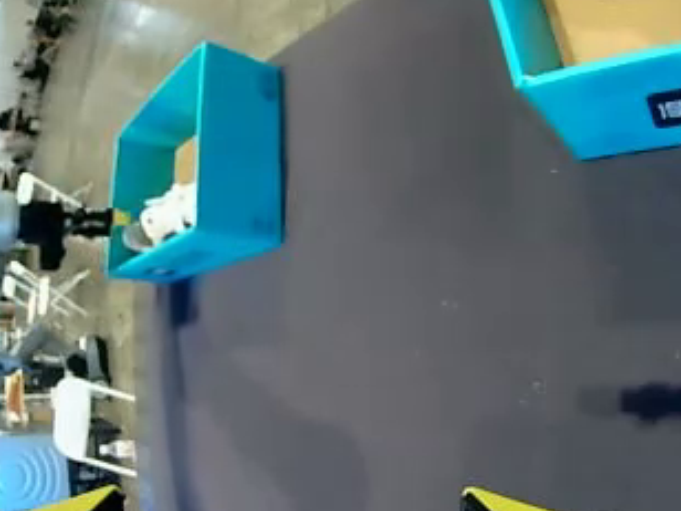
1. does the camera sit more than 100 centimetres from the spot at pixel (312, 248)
no
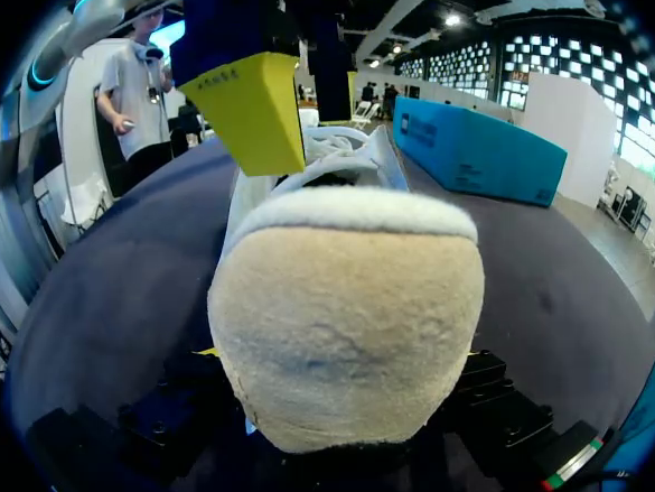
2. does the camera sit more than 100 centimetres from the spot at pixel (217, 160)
no
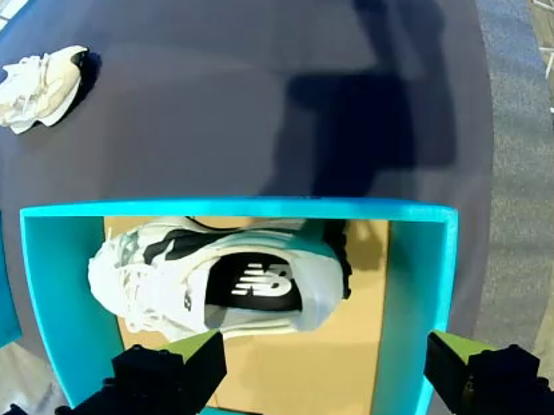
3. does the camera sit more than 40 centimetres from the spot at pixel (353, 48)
no
